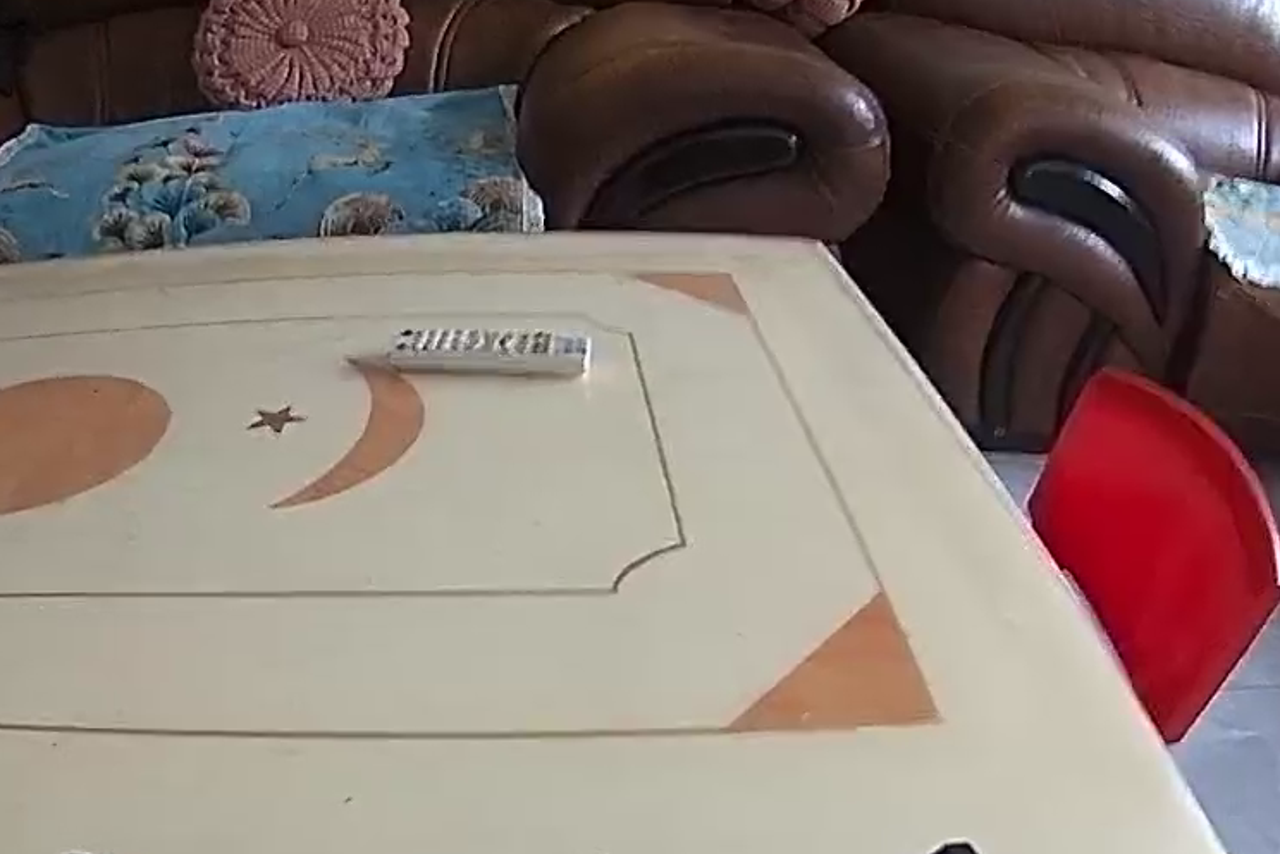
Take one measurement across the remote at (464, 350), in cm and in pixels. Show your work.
True size ≈ 14.1 cm
Edge pixels: (388, 349), (591, 353)
Size in pixels = √((591 - 388)² + (353 - 349)²) = 203 px
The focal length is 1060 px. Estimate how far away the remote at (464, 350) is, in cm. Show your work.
Depth = focal length · true size / size in pixels = 1060 · 14.1 / 203 = 73.6 cm
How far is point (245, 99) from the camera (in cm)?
156.0
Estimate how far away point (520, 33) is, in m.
1.650
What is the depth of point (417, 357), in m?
0.718
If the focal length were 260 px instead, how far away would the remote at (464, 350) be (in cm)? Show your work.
Depth = focal length · true size / size in pixels = 260 · 14.1 / 203 = 18.1 cm
